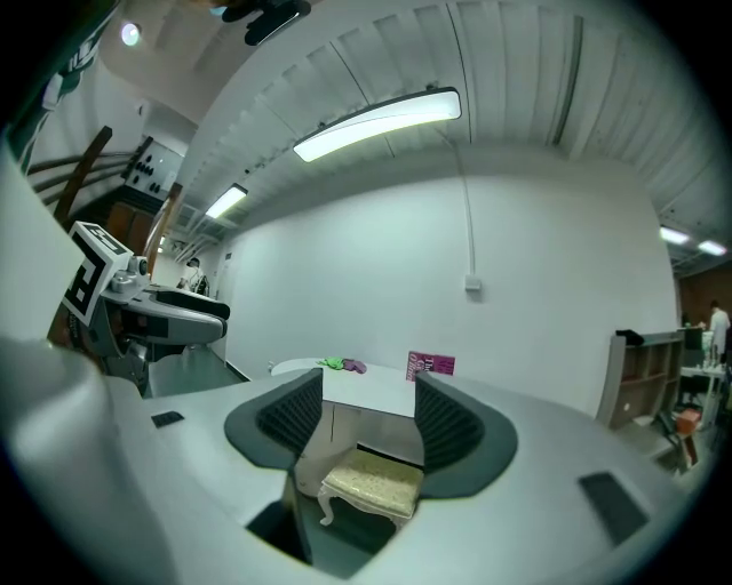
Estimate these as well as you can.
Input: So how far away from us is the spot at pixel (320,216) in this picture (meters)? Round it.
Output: 1.60
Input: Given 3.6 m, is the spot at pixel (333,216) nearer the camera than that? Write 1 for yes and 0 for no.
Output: 1
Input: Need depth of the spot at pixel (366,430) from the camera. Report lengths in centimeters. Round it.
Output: 104
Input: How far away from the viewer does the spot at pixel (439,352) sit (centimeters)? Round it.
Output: 93
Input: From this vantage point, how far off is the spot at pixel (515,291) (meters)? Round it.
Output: 0.80
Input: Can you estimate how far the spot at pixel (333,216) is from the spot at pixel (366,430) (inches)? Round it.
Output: 70
